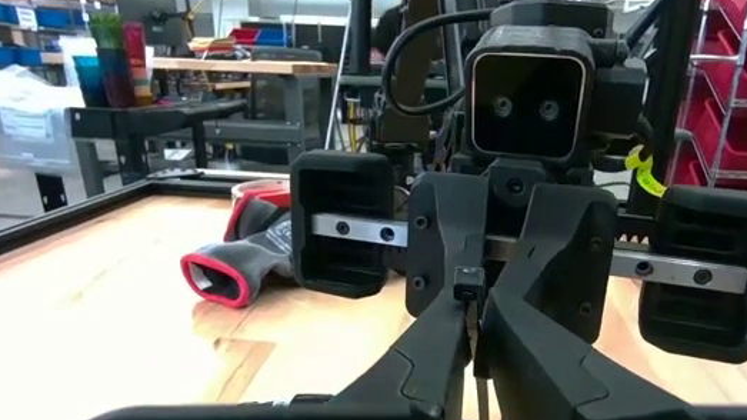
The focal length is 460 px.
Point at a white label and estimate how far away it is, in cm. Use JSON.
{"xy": [26, 125], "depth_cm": 164.8}
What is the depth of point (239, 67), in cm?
226.4
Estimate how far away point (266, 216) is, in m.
0.490
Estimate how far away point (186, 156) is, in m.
2.164
